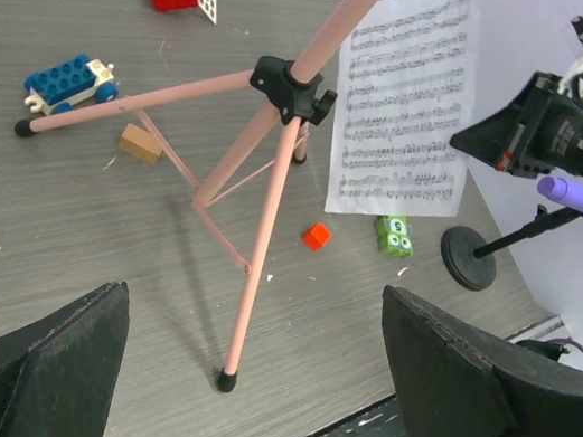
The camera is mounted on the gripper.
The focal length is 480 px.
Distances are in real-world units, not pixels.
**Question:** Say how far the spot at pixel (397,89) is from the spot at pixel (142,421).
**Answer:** 0.491 m.

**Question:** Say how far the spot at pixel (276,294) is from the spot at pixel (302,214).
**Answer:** 0.134 m.

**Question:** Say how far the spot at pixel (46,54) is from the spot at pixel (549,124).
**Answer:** 0.573 m.

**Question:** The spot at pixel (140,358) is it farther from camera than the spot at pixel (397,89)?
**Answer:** No.

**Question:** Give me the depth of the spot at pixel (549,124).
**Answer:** 0.466 m.

